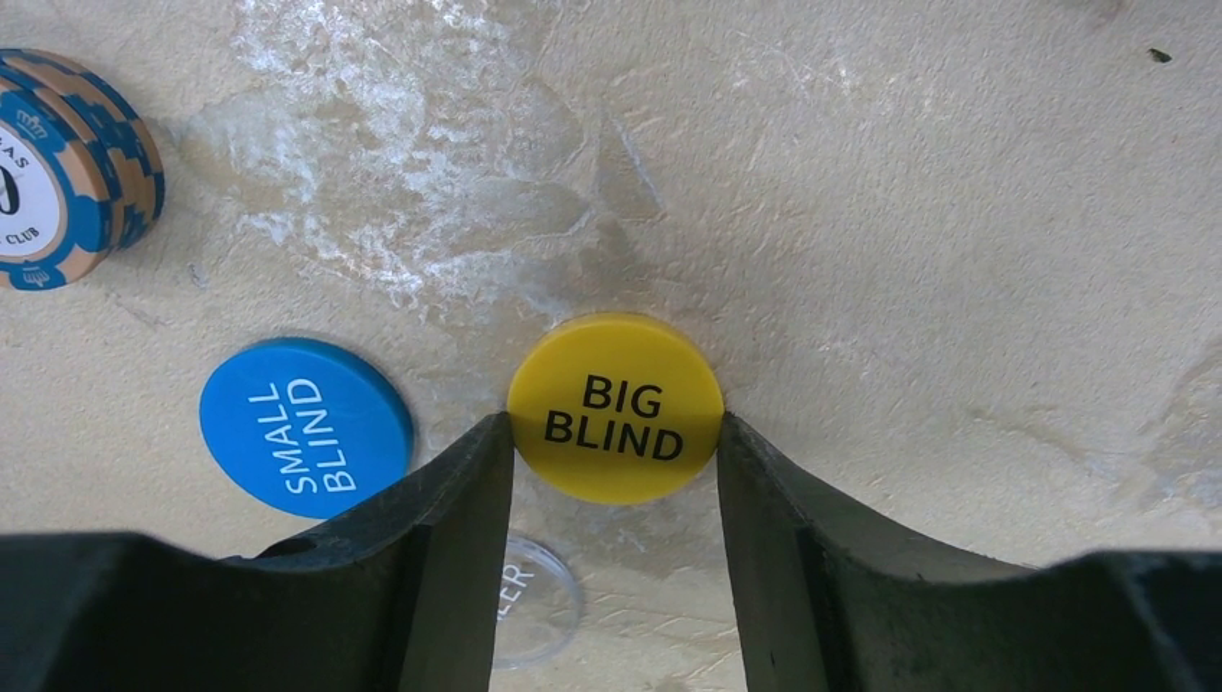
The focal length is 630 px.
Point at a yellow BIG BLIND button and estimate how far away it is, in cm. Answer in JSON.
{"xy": [617, 407], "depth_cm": 14.3}
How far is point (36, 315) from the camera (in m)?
0.144
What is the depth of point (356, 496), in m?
0.158
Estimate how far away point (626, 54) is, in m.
0.116
